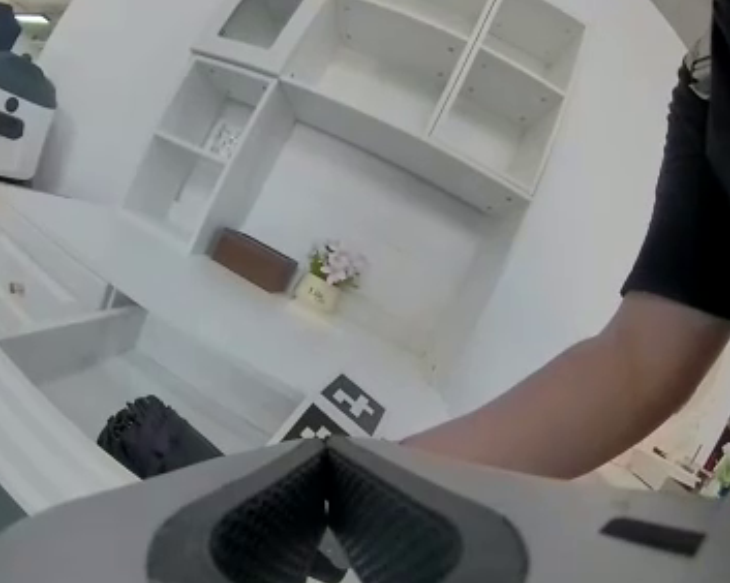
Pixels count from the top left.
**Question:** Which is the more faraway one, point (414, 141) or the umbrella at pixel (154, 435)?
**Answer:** Point (414, 141)

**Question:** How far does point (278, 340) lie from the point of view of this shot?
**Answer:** Approx. 50.4 centimetres

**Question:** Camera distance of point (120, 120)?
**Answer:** Approx. 91.5 centimetres

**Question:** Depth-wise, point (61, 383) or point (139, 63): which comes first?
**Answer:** Point (61, 383)

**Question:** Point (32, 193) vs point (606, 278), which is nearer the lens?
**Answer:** Point (32, 193)

